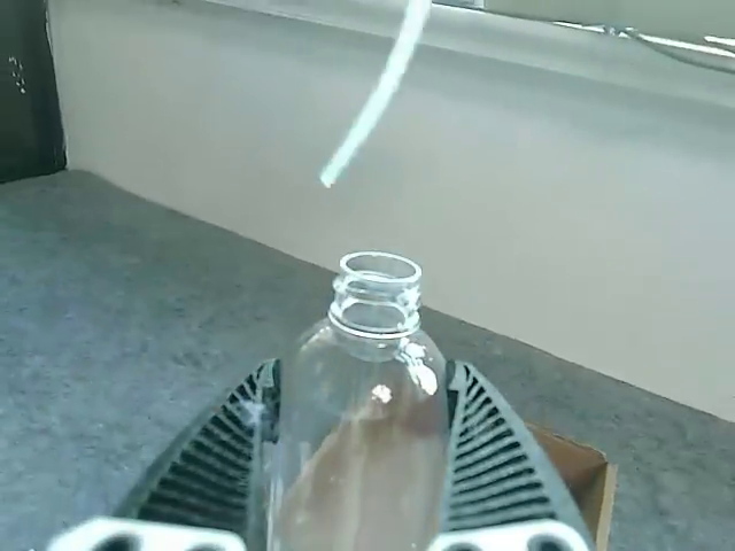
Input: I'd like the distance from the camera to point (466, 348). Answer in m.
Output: 0.46 metres
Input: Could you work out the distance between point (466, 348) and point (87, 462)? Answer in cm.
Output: 30 centimetres
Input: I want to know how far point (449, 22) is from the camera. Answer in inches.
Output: 16 inches
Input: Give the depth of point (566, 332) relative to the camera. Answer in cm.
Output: 47 centimetres
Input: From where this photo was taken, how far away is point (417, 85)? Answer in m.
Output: 0.45 metres
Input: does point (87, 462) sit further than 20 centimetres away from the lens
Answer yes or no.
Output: Yes
